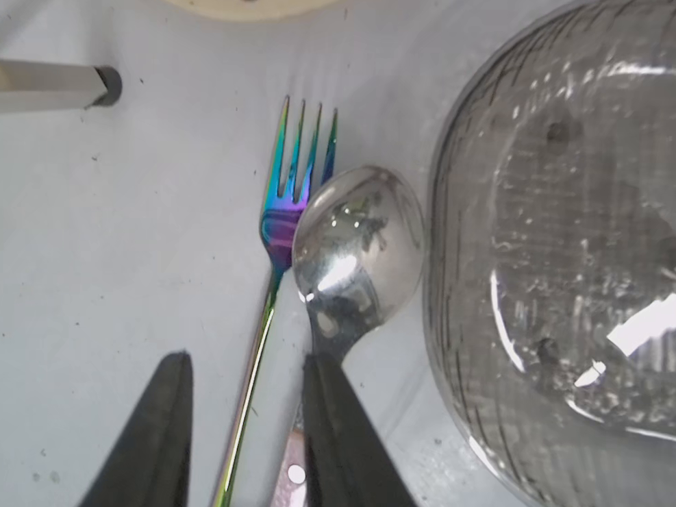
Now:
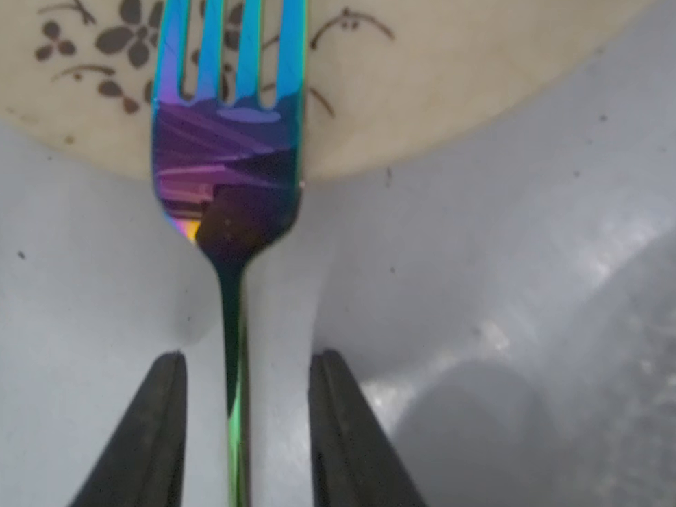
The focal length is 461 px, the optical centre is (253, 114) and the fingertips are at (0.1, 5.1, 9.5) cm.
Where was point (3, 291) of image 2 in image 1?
[127, 106]
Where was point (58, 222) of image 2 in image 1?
[167, 58]
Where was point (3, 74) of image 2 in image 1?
out of view
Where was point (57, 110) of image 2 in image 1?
out of view
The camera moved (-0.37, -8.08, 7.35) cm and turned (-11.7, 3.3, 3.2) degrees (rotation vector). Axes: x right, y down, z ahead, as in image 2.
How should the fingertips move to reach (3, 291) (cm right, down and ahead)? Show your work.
Match in image 1: (127, 106)
Lens distortion: small
Without the rotation = (127, 106) rotated by (11.7, -3.3, -3.2) degrees = (92, 17)
Parallax in y = 17 - 291 = -274 px
Pixels from centre = 17 - 114 = -97 px
Depth = (focal length * move down - pixels from centre * move ahead) / parallax = (461 * (-8.08) - (-97) * 7.35) / (-274) = (-3724.88 - (-712.95)) / (-274) = -3011.93 / (-274) = 11.0 cm
Right of the camera ≈ -6.0 cm
Down from the camera ≈ 4.0 cm
Offset = (right, down, depth) - fingertips = (-6.0, 4.0, 11.0) - (0.1, 5.1, 9.5) = (-6.1, -1.1, 1.5) cm
If I closed now, would that point be between the fingertips? no
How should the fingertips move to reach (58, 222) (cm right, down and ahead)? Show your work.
Match in image 1: (167, 58)
Lens distortion: small
Without the rotation = (167, 58) rotated by (11.7, -3.3, -3.2) degrees = (128, -37)
Parallax in y = -37 - 222 = -259 px
Pixels from centre = -37 - 114 = -151 px
Depth = (focal length * move down - pixels from centre * move ahead) / parallax = (461 * (-8.08) - (-151) * 7.35) / (-259) = (-3724.88 - (-1109.85)) / (-259) = -2615.03 / (-259) = 10.1 cm
Right of the camera ≈ -4.3 cm
Down from the camera ≈ 2.2 cm
Offset = (right, down, depth) - fingertips = (-4.3, 2.2, 10.1) - (0.1, 5.1, 9.5) = (-4.4, -2.9, 0.6) cm
If I closed now, would that point be between the fingertips? no
